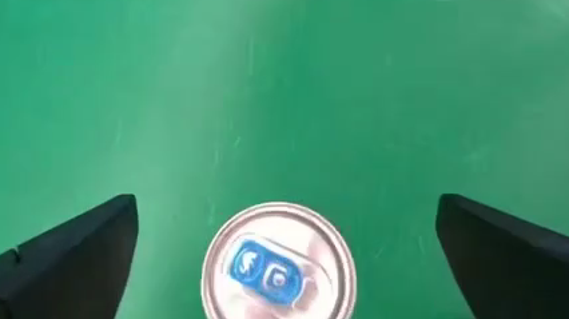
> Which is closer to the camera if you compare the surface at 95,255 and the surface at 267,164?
surface at 95,255
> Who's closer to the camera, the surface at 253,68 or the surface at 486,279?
surface at 486,279
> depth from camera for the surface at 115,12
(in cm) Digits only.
29.0
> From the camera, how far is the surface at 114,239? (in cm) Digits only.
8.9
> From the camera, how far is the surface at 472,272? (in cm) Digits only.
9.7
